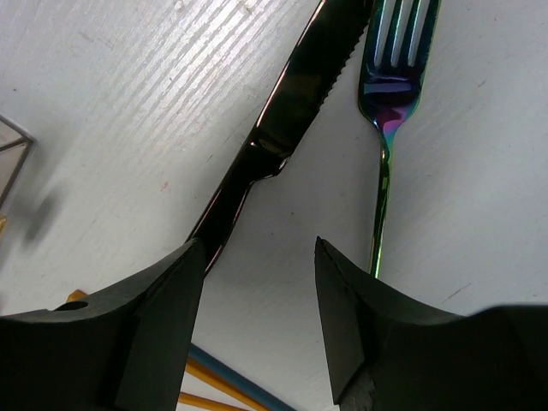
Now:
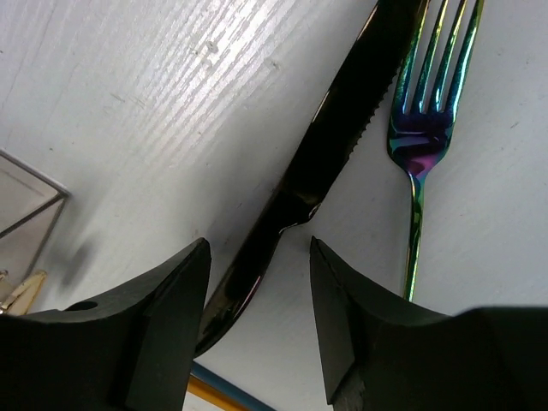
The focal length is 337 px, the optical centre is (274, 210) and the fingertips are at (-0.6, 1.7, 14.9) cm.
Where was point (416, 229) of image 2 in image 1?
[384, 196]
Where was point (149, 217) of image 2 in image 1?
[117, 168]
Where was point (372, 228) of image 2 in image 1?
[340, 186]
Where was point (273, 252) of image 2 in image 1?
[241, 207]
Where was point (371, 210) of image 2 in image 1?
[340, 167]
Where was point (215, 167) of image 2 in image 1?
[185, 116]
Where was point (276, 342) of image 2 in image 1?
[244, 305]
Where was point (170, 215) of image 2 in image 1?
[139, 166]
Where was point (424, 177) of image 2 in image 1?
[392, 136]
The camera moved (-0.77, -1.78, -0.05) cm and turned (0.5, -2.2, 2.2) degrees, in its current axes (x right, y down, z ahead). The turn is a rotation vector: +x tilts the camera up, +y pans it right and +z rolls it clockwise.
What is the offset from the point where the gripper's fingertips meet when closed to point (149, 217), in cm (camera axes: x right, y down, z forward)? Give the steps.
Same point in image 1: (117, 168)
Lens distortion: small
Corrected for the turn = (117, 168) rotated by (-0.5, 2.2, -2.2) degrees = (131, 177)
Shift in y = 177 - 217 = -40 px
Pixels from centre = 177 - 210 = -33 px
Depth = (focal length * move down - pixels from centre * move ahead) / shift = (337 * (-1.78) - (-33) * (-0.05)) / (-40) = (-599.86 - 1.65) / (-40) = -601.51 / (-40) = 15.0 cm
Right of the camera = (x - centre x) * depth / focal length = (149 - 274) * 15.0 / 337 = -5.6 cm
Down from the camera = (y - centre y) * depth / focal length = (217 - 210) * 15.0 / 337 = 0.3 cm
Offset = (right, down, depth) - fingertips = (-5.6, 0.3, 15.0) - (-0.6, 1.7, 14.9) = (-5.0, -1.4, 0.1) cm
If I closed now, would that point be between the fingertips? no
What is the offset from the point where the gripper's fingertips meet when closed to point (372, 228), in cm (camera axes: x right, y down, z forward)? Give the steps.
Same point in image 1: (340, 186)
Lens distortion: small
Corrected for the turn = (340, 186) rotated by (-0.5, 2.2, -2.2) degrees = (353, 186)
Shift in y = 186 - 228 = -42 px
Pixels from centre = 186 - 210 = -24 px
Depth = (focal length * move down - pixels from centre * move ahead) / shift = (337 * (-1.78) - (-24) * (-0.05)) / (-42) = (-599.86 - 1.2) / (-42) = -601.06 / (-42) = 14.3 cm
Right of the camera = (x - centre x) * depth / focal length = (372 - 274) * 14.3 / 337 = 4.2 cm
Down from the camera = (y - centre y) * depth / focal length = (228 - 210) * 14.3 / 337 = 0.8 cm
Offset = (right, down, depth) - fingertips = (4.2, 0.8, 14.3) - (-0.6, 1.7, 14.9) = (4.8, -0.9, -0.6) cm
If I closed now, would that point be between the fingertips? maybe
